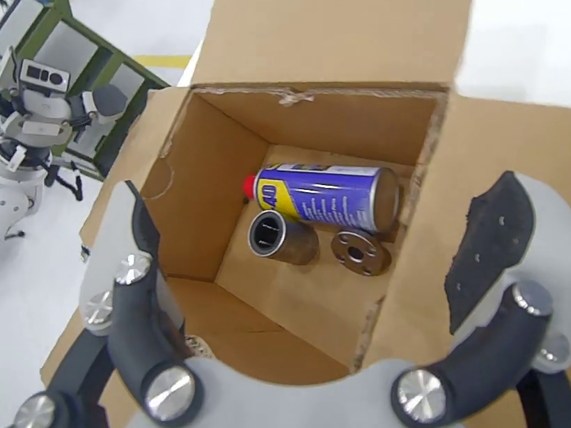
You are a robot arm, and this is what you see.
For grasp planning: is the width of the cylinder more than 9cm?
no

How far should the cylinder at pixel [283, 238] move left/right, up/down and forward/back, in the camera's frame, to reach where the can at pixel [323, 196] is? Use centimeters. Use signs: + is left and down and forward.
(-4.2, -4.3, -0.3)

